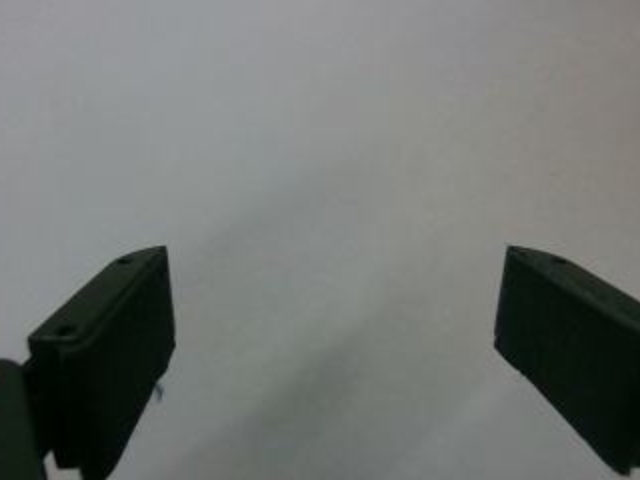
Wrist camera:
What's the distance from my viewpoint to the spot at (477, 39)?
Approx. 23.6 centimetres

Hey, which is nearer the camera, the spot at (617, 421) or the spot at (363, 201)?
The spot at (617, 421)

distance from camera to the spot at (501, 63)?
Approx. 22.5 centimetres

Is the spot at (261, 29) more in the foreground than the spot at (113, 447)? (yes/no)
No

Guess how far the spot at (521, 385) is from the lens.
Approx. 14.3 centimetres

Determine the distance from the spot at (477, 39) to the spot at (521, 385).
Approx. 18.2 centimetres

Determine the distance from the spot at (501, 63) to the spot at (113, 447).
Approx. 23.6 centimetres

